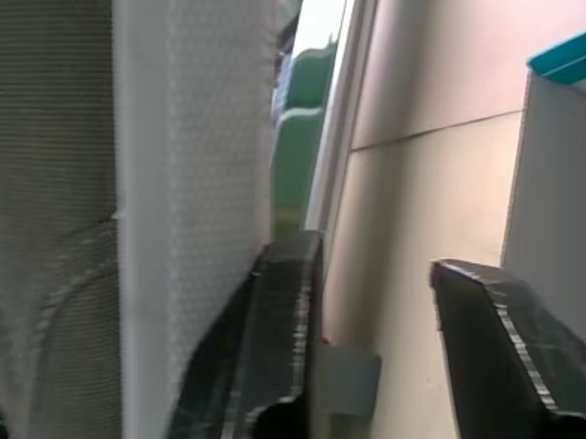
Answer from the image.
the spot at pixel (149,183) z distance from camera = 8.3 centimeters.
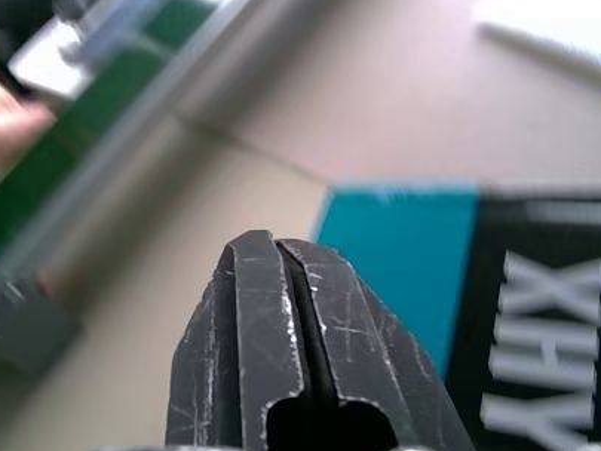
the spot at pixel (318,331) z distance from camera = 7.0 centimeters.
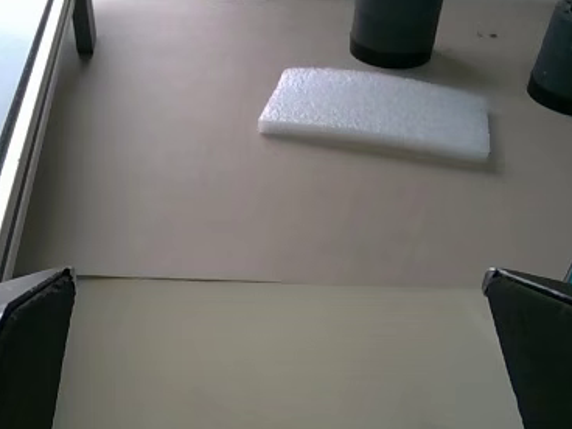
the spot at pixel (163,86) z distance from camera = 44.5 centimeters.
